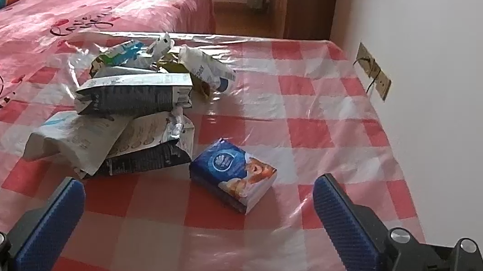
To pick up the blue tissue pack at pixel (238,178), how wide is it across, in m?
Around 0.074 m, I'd say.
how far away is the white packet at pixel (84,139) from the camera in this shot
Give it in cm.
Estimated at 25.9 cm.
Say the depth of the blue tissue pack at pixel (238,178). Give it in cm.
I'd say 25.8 cm.
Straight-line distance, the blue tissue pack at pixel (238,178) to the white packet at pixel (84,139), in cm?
Roughly 15.5 cm.
